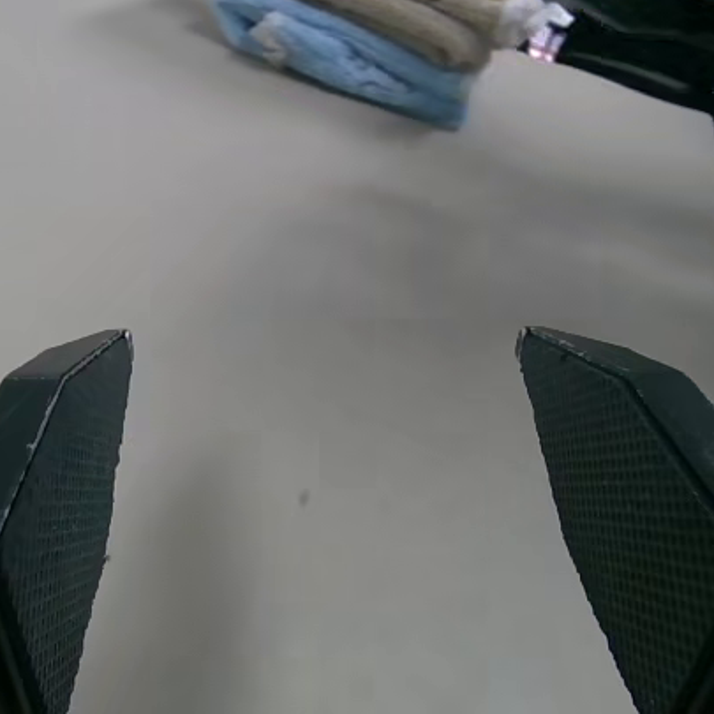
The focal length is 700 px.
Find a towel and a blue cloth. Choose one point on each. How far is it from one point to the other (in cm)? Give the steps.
Towel: at (425, 30), depth ≈ 38.2 cm
Blue cloth: at (288, 34), depth ≈ 39.8 cm
Gap across the image ≈ 7.6 cm
Depth gap = 39.8 - 38.2 = 1.6 cm
Total distance = sqrt(gap across the image^2 + depth gap^2) = sqrt(7.6^2 + 1.6^2) = 7.8 cm
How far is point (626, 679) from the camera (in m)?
0.072
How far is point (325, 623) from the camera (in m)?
0.133
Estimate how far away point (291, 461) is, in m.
0.165
